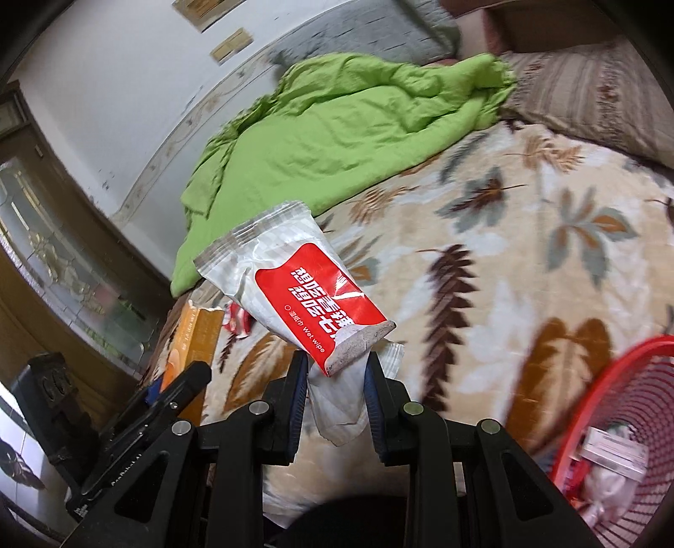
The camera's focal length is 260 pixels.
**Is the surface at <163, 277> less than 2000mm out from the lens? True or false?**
true

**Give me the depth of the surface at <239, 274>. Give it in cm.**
It's 11.8cm away.

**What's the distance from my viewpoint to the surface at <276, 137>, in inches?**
Its depth is about 27.4in.

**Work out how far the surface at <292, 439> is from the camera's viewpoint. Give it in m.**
About 0.072m from the camera.

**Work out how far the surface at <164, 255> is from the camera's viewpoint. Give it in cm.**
123.2cm, roughly.

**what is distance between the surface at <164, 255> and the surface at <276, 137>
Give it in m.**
It comes to 0.986m.

